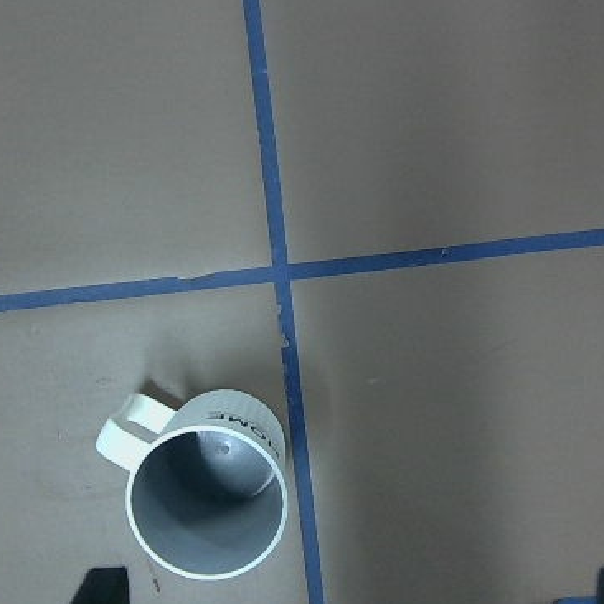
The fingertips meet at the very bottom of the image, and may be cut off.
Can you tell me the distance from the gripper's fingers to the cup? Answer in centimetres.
Something like 33.3 centimetres.
